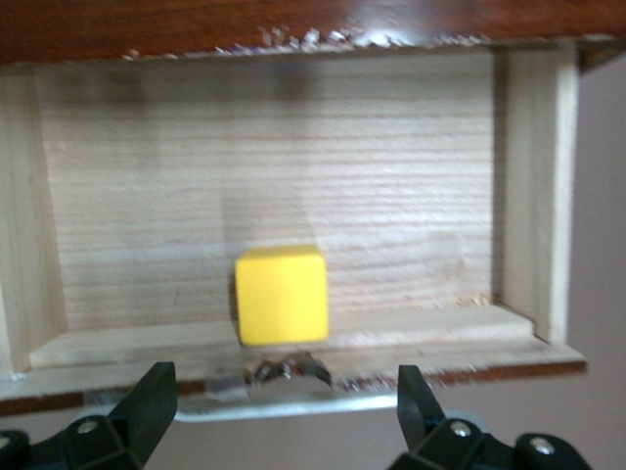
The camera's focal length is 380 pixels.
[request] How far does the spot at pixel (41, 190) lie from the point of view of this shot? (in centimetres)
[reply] ~23.1 cm
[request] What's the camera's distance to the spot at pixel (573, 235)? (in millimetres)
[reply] ~278 mm
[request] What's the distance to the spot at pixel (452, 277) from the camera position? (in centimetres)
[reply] ~26.0 cm
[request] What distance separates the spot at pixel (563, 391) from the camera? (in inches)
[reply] ~11.7 in
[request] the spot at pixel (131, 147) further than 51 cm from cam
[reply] No
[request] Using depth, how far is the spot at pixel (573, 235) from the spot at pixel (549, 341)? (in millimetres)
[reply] ~102 mm
